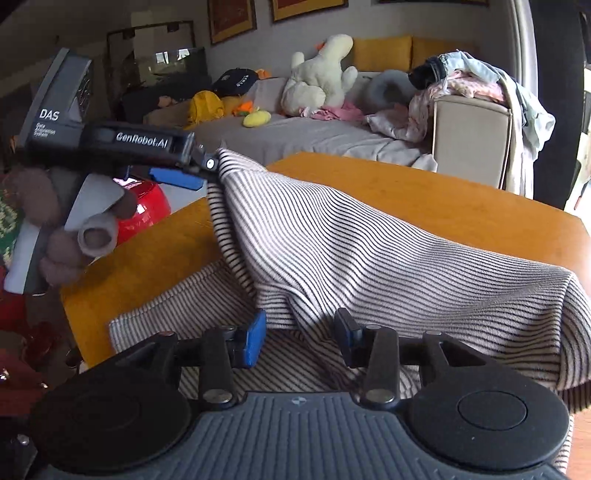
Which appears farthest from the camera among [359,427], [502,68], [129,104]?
[129,104]

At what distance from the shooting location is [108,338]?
193 mm

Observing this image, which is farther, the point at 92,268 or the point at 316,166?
the point at 316,166

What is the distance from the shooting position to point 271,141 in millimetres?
1176

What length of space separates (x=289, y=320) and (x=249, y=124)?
1525mm

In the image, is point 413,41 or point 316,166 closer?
point 316,166

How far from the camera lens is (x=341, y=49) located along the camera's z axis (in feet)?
4.25

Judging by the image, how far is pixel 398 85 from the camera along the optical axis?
1131mm

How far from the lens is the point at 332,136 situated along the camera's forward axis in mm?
1041

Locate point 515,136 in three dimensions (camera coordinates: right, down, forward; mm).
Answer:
(653, -342, 585)

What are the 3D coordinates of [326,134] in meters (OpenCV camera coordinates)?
(0.114, -0.474, 1.060)

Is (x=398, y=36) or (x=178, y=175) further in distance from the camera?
(x=398, y=36)

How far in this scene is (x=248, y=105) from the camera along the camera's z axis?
1.82 m

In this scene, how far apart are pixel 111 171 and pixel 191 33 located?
326.9 centimetres

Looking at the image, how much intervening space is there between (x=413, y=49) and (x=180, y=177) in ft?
5.18

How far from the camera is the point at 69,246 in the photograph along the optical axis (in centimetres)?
14.6

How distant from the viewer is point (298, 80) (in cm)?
148.2

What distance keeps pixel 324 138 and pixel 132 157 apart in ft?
3.29

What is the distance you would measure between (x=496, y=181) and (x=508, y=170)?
102 millimetres

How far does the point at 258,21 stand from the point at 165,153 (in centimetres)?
246.0

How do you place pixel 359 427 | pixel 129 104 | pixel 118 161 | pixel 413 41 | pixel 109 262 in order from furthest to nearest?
pixel 129 104 → pixel 413 41 → pixel 109 262 → pixel 118 161 → pixel 359 427

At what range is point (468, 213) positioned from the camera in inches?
12.22

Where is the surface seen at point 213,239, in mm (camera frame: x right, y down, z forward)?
(-99, -13, 309)
